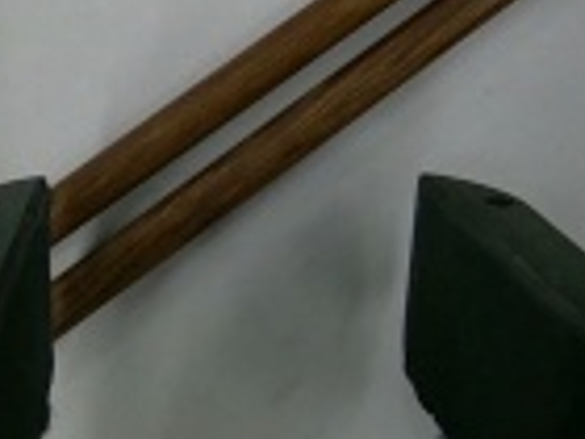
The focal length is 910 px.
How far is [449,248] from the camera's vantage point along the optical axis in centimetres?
9.1

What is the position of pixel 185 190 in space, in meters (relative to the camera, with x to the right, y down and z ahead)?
(-0.014, -0.004, 0.117)

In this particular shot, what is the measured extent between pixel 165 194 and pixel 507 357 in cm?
5.3

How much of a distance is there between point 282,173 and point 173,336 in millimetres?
27

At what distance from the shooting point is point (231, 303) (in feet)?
0.401

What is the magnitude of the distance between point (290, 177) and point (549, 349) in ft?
0.166

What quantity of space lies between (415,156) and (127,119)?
0.037m

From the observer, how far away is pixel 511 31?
0.117m

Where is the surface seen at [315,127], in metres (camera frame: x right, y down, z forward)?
(0.002, -0.012, 0.115)

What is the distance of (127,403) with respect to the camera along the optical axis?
12.4cm

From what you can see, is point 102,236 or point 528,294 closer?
point 528,294

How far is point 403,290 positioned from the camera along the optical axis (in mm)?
123

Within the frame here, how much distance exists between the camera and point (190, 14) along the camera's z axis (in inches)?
4.52

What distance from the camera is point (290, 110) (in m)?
0.115

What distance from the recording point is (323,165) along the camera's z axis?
0.391ft

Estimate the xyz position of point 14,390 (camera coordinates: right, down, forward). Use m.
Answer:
(-0.023, 0.014, 0.074)

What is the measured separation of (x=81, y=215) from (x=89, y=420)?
0.097ft

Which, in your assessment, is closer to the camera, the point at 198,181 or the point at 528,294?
the point at 528,294

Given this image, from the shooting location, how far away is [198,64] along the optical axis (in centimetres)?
11.6
